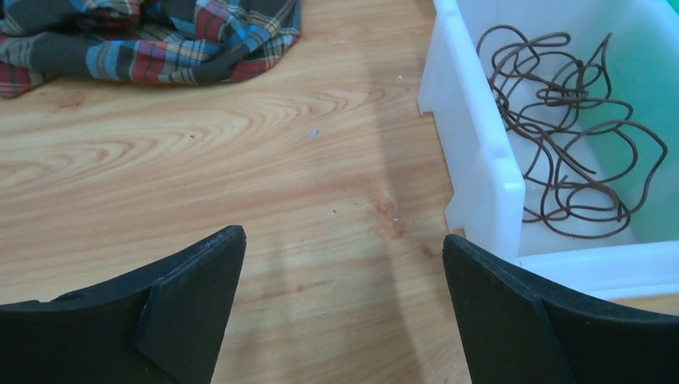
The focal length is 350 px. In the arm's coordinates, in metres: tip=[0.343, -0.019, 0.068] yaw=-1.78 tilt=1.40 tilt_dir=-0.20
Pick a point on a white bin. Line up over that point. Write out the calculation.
White bin: pixel (623, 266)
Spot straight below the gripper: (349, 276)
Gap right in the image ≈ 0.125 m
Gap up in the image ≈ -0.007 m (measured in the arm's xy plane; from this camera angle, the point appears above the landing spot)
Image right, in the arm's axes = (cos(yaw), sin(yaw)) = (cos(-1.78), sin(-1.78)) = (-0.208, -0.978)
Image up, in the arm's axes = (-sin(yaw), cos(yaw)) = (0.978, -0.208)
Move = gap right × image right + gap up × image up = 0.125 × (-0.208, -0.978) + (-0.007) × (0.978, -0.208) = (-0.033, -0.121) m
Goal = tip + move = (0.343, -0.019) + (-0.033, -0.121) = (0.310, -0.140) m
Length of the move = √((-0.033)² + (-0.121)²) = 0.125 m
Lined up before the move (within 0.02 m)? 0.125 ≥ 0.02, so no
